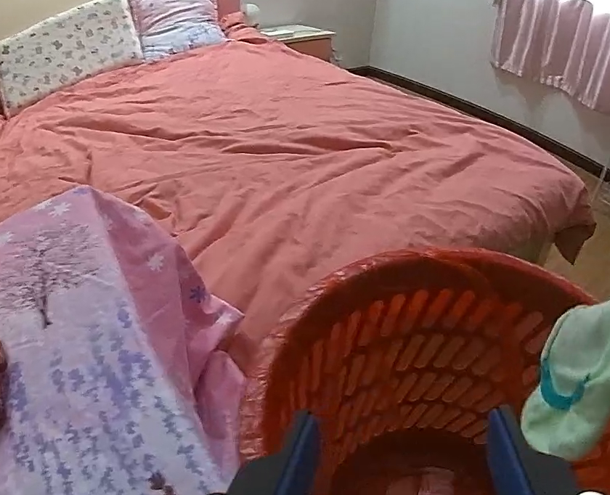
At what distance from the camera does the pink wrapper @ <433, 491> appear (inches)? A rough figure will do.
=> Approximately 15in
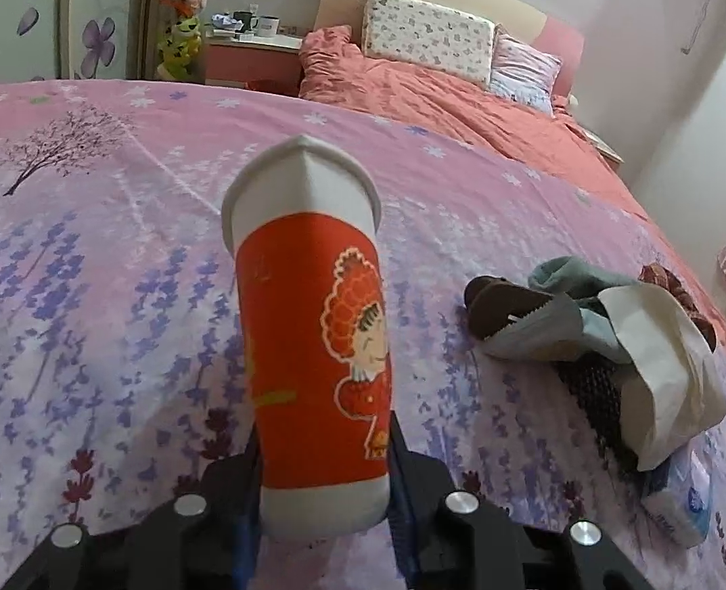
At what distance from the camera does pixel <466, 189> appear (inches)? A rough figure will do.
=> Approximately 12in
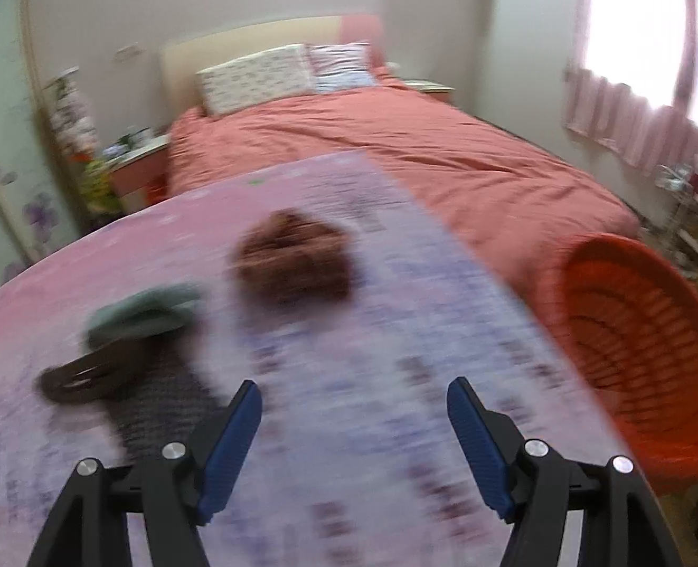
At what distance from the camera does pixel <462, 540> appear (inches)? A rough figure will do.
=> Approximately 4in
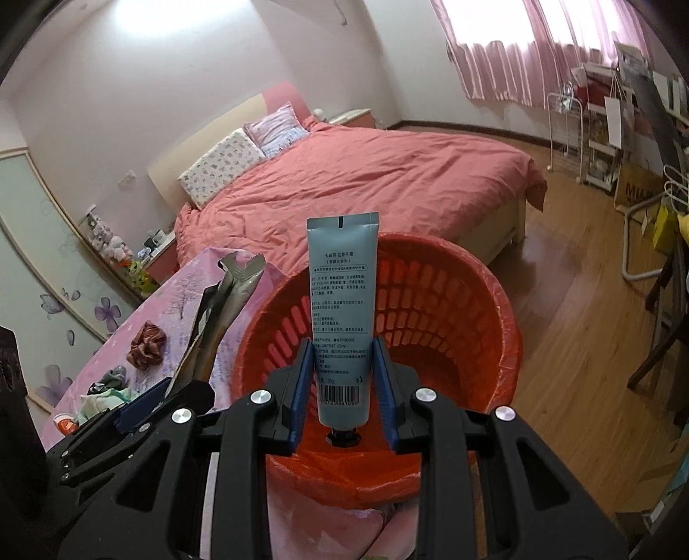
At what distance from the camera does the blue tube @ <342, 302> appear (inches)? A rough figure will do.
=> Approximately 4in
